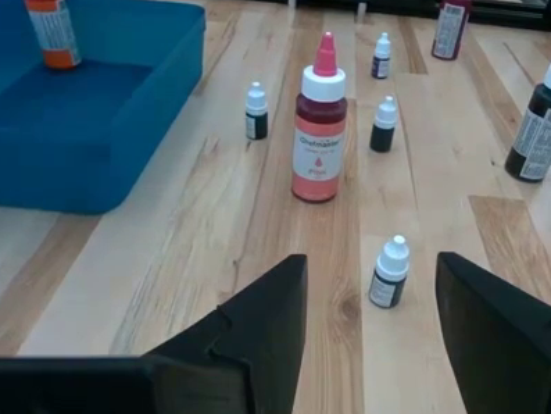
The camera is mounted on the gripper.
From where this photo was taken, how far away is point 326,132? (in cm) 29.6 centimeters, roughly.
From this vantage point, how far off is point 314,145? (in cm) It's 30.4 centimeters away.
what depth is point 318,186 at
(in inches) Maybe 12.9 inches.
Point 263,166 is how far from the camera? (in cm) Its depth is about 37.2 centimeters.
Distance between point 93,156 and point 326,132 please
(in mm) About 145 millimeters apart.
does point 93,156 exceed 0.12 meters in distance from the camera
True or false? true
